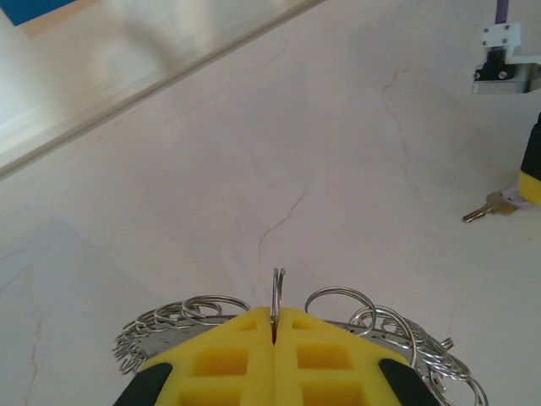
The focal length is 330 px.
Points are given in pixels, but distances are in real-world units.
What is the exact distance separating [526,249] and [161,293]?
1.018 ft

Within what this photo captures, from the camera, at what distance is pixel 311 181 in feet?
1.12

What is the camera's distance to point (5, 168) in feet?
1.39

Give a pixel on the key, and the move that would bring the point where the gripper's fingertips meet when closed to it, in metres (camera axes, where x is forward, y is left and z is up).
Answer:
(489,207), offset (0.203, -0.195, 0.030)

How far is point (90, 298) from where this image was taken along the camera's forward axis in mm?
298

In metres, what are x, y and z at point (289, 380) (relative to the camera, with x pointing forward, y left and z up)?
(0.059, -0.003, -0.032)

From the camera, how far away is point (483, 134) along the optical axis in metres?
0.35

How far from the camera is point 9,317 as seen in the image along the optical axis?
298 millimetres

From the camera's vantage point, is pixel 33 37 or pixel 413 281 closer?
pixel 413 281

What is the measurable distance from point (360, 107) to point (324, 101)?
4.5 cm

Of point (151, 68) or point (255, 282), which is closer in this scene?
point (255, 282)

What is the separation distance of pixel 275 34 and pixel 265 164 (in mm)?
274

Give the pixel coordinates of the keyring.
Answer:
[170, 321]

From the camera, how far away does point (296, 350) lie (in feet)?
0.23

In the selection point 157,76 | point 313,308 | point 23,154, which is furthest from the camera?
point 157,76

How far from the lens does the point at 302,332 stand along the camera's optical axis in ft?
0.25

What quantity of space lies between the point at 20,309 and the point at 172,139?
0.762 ft

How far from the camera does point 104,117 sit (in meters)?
0.46

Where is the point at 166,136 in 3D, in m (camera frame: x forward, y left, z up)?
(0.413, 0.131, 0.082)
